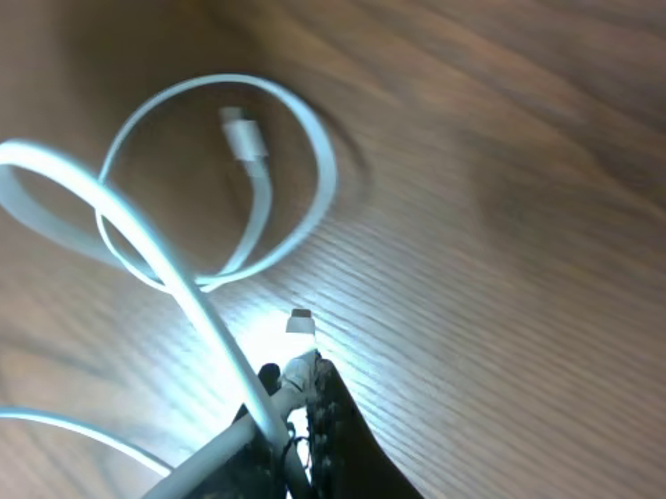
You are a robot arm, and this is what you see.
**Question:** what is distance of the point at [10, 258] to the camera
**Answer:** 0.238 m.

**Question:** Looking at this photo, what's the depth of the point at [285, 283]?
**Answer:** 0.198 m.

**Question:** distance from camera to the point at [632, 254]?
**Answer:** 0.167 m.

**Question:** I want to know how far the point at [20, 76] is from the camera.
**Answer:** 0.226 m.

